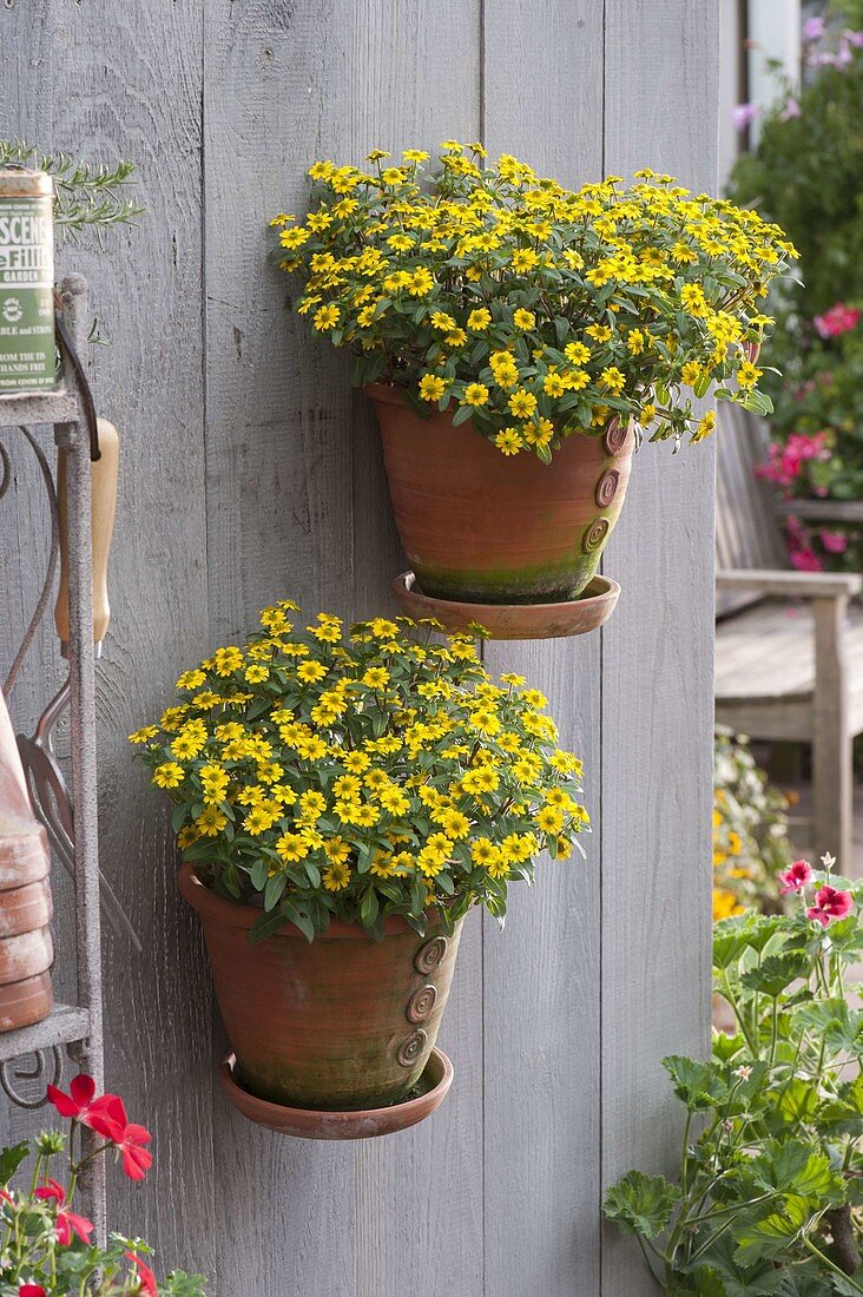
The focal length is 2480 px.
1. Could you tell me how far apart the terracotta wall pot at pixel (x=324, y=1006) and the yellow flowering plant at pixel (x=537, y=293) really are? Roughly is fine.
approximately 0.5 m
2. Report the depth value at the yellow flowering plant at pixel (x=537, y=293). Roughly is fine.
approximately 1.5 m
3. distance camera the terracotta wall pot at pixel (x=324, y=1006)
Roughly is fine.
approximately 1.5 m
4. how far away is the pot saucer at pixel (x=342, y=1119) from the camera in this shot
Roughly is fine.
approximately 1.5 m
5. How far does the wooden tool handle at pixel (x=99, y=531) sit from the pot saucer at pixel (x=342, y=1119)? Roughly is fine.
approximately 0.4 m
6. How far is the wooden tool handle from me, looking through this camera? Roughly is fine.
approximately 1.4 m
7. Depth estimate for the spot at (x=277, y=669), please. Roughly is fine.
approximately 1.5 m
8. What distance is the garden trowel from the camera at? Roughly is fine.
approximately 1.4 m
